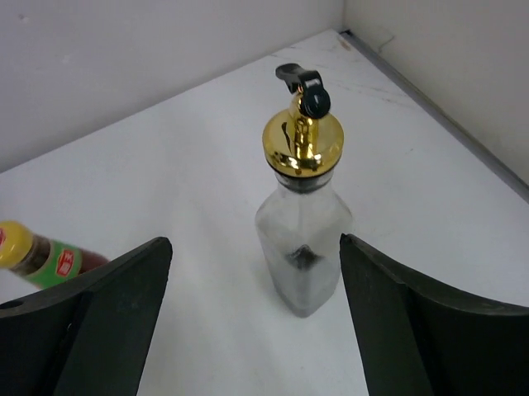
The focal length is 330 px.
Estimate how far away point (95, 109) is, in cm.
51.0
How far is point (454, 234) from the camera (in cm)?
37.7
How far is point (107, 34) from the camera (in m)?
0.438
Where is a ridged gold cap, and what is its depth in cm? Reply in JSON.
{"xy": [302, 143], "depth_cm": 13.0}
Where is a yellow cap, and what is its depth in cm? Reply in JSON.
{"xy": [15, 237], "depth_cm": 22.0}
